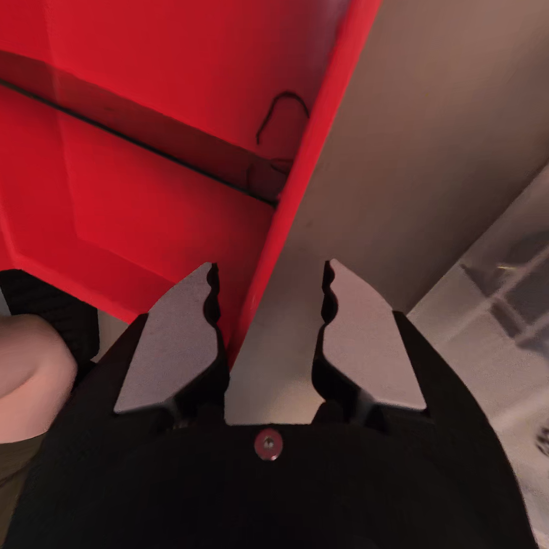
In terms of distance to the camera, between point <26, 22> and point <67, 302> the larger belongs to point <67, 302>.
Of point <436, 275> and point <384, 375>, the one with the larger depth is point <436, 275>.
The range from the camera to point <431, 262> is 15cm.
The depth at point <263, 227> is 17cm.
From the lens, point <381, 210> is about 15cm away.
The Euclidean distance from point <431, 262> to point <26, 22> measures 29cm.
